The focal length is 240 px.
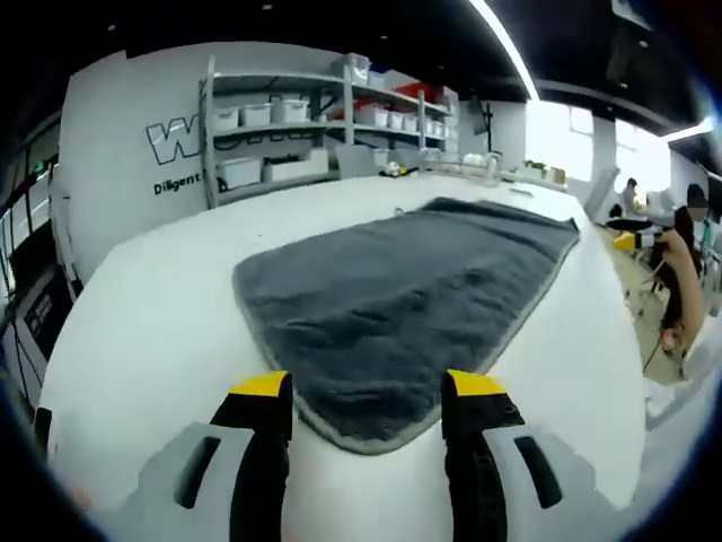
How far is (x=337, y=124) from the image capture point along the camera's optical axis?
2220 mm

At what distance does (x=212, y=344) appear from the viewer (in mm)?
173

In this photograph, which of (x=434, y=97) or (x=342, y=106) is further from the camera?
(x=434, y=97)

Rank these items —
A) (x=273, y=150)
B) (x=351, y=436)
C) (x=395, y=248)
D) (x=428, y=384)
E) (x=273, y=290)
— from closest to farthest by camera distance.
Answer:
(x=351, y=436) < (x=428, y=384) < (x=273, y=290) < (x=395, y=248) < (x=273, y=150)

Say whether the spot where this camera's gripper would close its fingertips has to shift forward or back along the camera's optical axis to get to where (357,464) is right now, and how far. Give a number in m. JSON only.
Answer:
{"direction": "back", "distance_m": 0.029}

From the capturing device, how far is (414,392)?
13.2 centimetres

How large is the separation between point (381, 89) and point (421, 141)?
110.2 centimetres

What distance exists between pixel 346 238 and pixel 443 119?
5.363 meters

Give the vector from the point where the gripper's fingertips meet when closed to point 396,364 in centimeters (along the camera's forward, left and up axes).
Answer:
(2.5, -2.2, -1.1)

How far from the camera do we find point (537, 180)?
2.583m

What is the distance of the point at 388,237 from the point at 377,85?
124.59 inches

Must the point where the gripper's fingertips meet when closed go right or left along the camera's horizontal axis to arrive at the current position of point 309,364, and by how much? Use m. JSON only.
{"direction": "left", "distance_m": 0.036}

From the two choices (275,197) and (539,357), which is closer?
(539,357)

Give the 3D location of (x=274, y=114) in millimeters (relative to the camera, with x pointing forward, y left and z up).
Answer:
(1840, 886, 1507)

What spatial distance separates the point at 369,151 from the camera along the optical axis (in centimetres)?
236.2

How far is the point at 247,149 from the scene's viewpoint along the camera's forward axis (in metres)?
2.158

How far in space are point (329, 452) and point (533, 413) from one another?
0.126m

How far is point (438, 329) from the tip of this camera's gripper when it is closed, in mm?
78

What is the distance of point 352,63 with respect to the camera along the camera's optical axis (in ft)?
6.739

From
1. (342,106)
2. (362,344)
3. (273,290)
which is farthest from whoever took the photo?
(342,106)

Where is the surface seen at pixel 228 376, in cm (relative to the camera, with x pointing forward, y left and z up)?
(14.5, 10.3, -7.9)

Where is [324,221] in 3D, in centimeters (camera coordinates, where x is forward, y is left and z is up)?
(47.8, 8.6, 10.0)

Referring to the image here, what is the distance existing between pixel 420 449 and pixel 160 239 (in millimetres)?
757

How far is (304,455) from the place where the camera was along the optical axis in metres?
0.099

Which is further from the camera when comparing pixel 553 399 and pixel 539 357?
pixel 539 357

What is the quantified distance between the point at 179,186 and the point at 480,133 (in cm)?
305.2

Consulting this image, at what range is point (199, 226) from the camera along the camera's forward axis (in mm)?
568
